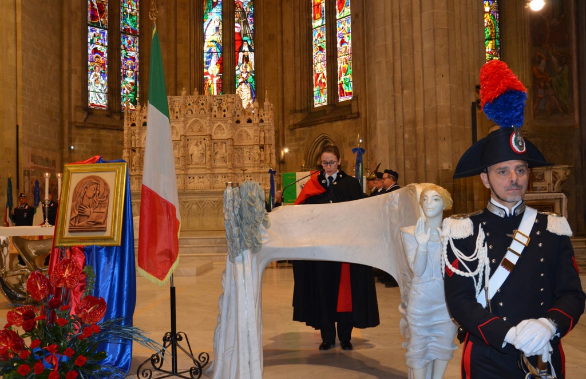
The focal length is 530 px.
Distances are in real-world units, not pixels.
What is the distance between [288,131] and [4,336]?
16564mm

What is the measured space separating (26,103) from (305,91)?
8.64 m

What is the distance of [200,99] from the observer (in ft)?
41.7

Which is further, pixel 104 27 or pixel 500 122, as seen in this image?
pixel 104 27

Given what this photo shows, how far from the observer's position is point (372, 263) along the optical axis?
3119 mm

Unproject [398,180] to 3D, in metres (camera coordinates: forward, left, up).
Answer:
(10.47, -2.07, 0.19)

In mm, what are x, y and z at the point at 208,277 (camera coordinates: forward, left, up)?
(8531, 1361, -1416)

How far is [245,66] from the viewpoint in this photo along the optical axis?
64.2ft

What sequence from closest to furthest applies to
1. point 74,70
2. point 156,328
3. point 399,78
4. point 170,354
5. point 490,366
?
point 490,366 < point 170,354 < point 156,328 < point 399,78 < point 74,70

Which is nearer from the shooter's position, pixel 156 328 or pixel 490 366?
pixel 490 366

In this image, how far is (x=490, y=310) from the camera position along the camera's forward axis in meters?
1.79

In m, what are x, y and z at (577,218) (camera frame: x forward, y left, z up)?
(12.90, -6.88, -0.70)

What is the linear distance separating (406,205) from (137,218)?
6.99 m

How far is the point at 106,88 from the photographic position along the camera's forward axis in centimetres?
1859

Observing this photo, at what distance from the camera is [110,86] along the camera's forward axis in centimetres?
1862

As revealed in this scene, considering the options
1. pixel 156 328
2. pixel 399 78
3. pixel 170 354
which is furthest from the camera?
pixel 399 78

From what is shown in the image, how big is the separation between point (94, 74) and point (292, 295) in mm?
14192

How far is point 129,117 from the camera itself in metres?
13.2

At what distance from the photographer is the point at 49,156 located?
16031 millimetres

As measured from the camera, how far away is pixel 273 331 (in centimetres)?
487

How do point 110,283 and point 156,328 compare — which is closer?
point 110,283

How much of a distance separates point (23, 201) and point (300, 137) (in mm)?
9051

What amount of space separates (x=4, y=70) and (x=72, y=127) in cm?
349
